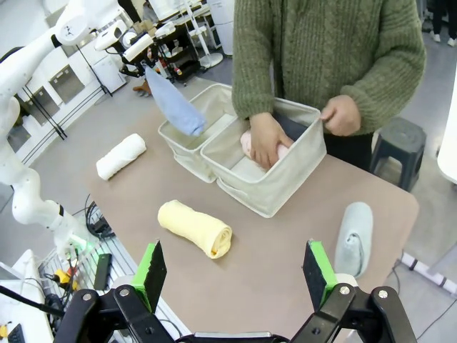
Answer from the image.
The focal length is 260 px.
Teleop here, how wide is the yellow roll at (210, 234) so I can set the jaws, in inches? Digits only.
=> 2.9
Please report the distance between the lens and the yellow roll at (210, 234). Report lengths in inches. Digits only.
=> 22.7
